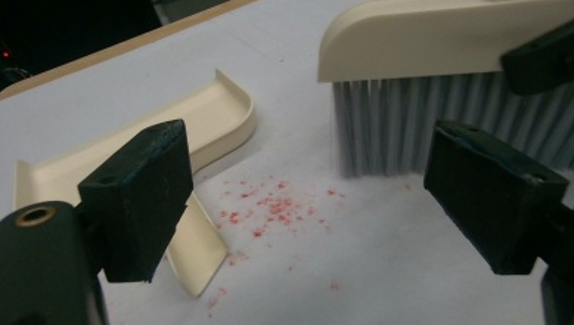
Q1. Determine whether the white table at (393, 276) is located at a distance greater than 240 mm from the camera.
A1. No

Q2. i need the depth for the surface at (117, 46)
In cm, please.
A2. About 45.4 cm

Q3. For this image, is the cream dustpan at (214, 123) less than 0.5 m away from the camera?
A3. Yes

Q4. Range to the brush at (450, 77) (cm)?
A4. About 15.7 cm

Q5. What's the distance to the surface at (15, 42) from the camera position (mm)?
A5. About 1453 mm

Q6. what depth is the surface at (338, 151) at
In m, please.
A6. About 0.195 m

